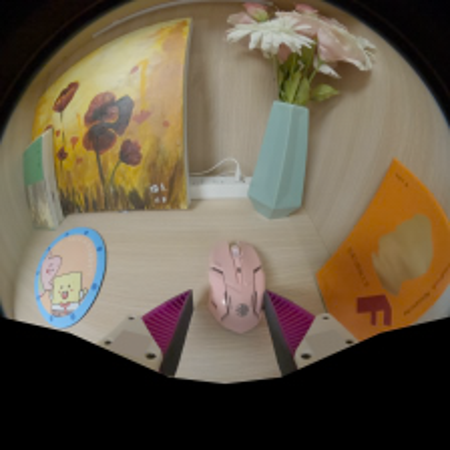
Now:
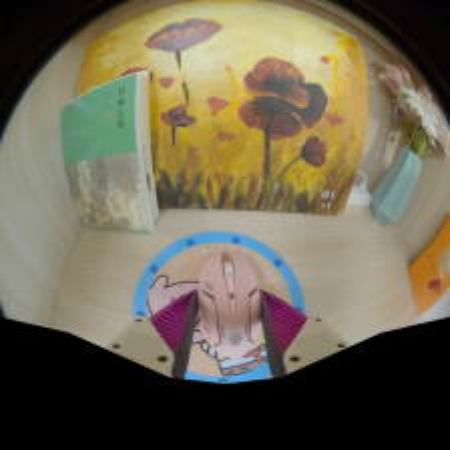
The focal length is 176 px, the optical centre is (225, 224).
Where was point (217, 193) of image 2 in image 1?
[83, 200]
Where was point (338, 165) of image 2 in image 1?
[156, 157]
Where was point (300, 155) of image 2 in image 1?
[120, 159]
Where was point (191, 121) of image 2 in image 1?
[66, 155]
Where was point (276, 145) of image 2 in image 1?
[103, 158]
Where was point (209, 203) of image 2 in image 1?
[82, 208]
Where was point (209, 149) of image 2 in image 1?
[74, 171]
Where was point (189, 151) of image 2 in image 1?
[67, 174]
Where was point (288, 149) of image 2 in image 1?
[110, 158]
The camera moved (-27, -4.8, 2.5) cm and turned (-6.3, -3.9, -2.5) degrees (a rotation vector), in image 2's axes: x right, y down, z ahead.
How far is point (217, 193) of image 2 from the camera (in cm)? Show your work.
Same point in image 1: (83, 200)
Lens distortion: too large to triangulate
Depth by eye ≈ 27.0 cm
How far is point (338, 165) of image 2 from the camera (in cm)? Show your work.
Same point in image 1: (156, 157)
Lens distortion: too large to triangulate
Depth by eye ≈ 22.6 cm
